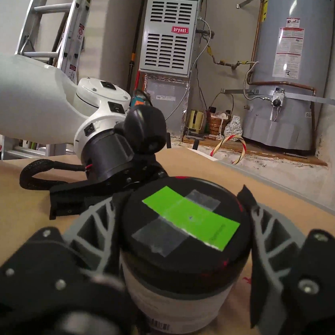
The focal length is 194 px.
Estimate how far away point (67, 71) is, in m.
1.04
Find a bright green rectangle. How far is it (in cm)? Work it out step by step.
Position in the image: (190, 220)
Edge pixels: (149, 196), (230, 238)
Apparent span = √((230 - 149)² + (238 - 196)²) = 91 px
Physical span ≈ 4.7 cm
Distance = focal length · physical span / apparent span = 194 · 4.7 / 91 = 10.0 cm
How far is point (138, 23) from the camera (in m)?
1.75
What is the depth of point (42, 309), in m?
0.04
